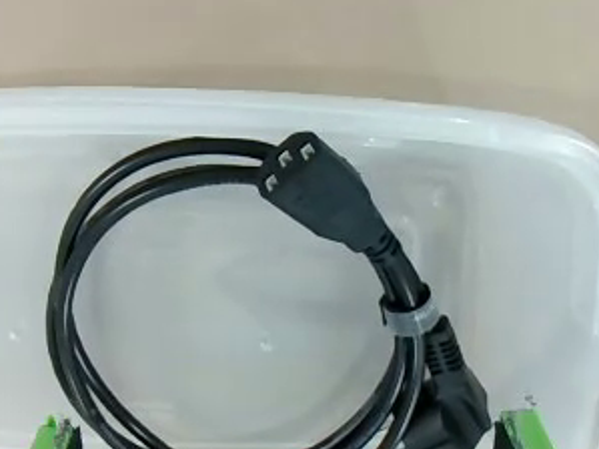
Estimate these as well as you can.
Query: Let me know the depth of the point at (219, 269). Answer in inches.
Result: roughly 12.2 in
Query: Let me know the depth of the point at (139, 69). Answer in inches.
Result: roughly 11.6 in
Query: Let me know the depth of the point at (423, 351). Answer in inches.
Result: roughly 10.8 in
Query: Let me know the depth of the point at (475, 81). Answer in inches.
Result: roughly 11.9 in
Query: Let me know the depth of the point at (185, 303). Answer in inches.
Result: roughly 12.3 in
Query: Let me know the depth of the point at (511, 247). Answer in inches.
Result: roughly 12.5 in
